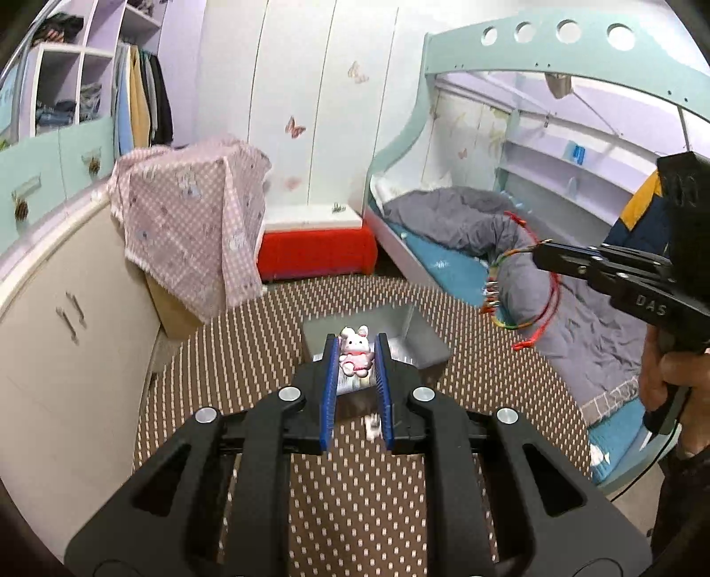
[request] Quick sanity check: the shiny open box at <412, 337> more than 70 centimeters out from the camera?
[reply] nope
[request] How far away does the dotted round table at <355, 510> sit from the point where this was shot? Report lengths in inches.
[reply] around 6.8 inches
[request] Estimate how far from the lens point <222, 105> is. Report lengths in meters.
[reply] around 1.175 meters
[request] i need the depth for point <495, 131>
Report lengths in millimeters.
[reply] around 1718 millimeters
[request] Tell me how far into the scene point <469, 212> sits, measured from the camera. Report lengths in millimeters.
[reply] around 1351 millimeters
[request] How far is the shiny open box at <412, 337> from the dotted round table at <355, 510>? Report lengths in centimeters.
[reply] around 21.6 centimeters
